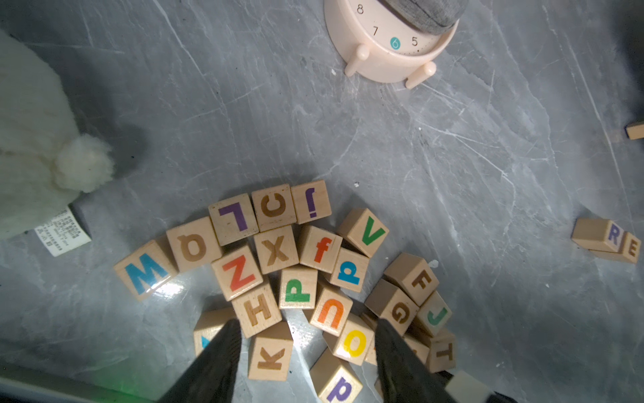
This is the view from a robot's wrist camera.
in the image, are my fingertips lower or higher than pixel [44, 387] higher
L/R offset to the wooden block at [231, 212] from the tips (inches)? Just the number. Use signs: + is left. 2.3
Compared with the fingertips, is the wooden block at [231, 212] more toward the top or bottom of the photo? top
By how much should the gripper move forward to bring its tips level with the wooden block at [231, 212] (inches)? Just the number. 3.2
